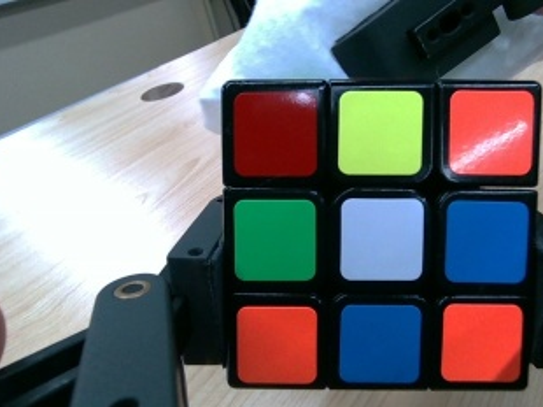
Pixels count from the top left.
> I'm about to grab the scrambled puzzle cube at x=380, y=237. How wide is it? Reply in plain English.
Around 59mm across.
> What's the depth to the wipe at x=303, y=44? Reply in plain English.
Close to 109mm.
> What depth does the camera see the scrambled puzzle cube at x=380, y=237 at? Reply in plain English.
It's 73mm away.
